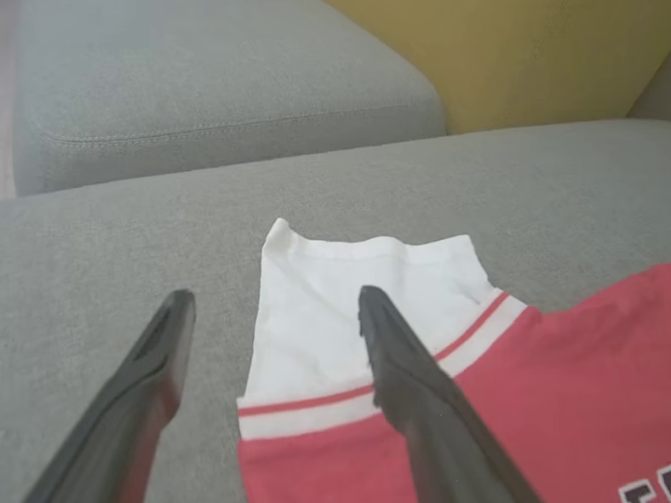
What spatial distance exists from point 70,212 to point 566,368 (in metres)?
0.317

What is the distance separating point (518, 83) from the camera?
598mm

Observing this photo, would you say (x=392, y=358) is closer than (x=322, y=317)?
Yes

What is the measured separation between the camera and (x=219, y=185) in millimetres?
310

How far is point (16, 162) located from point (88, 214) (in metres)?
0.250

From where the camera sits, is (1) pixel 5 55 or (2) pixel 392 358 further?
(1) pixel 5 55

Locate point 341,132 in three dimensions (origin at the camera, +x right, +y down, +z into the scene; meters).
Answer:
(0.006, -0.147, 0.527)

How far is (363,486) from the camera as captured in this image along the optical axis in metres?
0.168

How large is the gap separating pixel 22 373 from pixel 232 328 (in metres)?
0.102

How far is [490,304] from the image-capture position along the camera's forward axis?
0.782 feet

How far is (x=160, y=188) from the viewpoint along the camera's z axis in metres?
0.302

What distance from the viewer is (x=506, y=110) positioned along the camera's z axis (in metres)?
0.624

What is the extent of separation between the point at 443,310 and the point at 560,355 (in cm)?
6.3

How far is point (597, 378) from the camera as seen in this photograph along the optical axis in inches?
9.02

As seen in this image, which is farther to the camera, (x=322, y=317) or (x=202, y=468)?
(x=322, y=317)

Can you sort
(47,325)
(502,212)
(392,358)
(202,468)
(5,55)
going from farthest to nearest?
(5,55) > (502,212) > (47,325) > (202,468) > (392,358)

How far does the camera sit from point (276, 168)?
1.131ft

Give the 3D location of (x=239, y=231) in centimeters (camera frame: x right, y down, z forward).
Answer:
(-6.3, -1.3, 26.9)

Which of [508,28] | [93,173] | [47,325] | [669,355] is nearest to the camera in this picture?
[47,325]

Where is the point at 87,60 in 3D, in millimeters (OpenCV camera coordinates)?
(-294, -230, 462)

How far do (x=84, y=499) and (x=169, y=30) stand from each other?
0.621 metres

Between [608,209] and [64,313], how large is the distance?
1.306 ft

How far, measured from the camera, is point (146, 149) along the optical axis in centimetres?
41.8
